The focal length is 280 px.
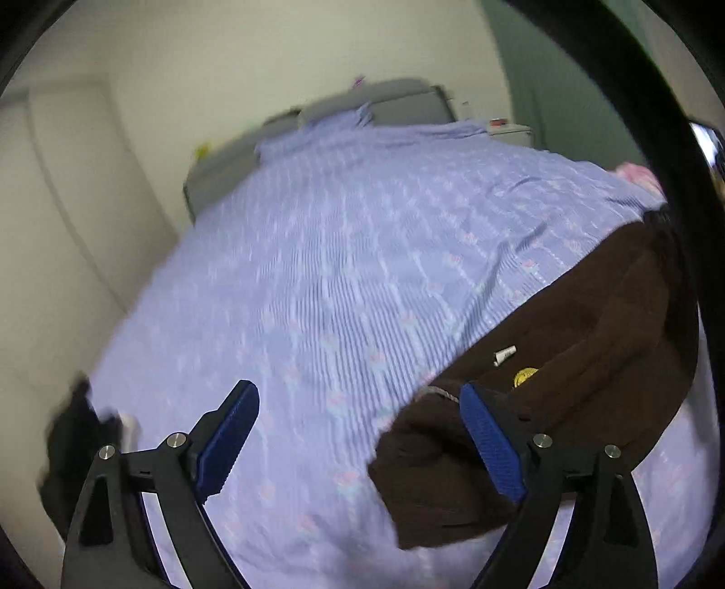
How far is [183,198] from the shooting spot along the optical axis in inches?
70.33

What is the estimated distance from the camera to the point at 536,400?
0.188m

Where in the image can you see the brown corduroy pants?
(567, 376)

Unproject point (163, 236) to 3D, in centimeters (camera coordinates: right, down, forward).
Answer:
(-157.9, -57.3, 179.9)

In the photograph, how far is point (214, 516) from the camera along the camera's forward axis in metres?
0.219

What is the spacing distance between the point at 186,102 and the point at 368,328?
7.314 ft

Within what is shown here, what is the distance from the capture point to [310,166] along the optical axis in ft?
3.862

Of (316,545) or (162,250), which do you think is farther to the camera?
(162,250)

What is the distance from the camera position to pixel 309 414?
11.29 inches

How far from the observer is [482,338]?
0.902 ft

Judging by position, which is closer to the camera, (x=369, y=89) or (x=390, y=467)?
(x=390, y=467)

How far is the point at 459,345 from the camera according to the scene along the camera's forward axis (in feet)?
0.960

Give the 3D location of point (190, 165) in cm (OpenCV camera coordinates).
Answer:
(-127.9, -107.9, 164.4)

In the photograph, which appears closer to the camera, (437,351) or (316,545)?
(316,545)

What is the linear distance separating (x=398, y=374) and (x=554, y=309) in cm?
19.6

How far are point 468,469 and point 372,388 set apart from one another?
5.38 inches

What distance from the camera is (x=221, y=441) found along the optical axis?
2.71 inches

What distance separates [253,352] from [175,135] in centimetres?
213.4
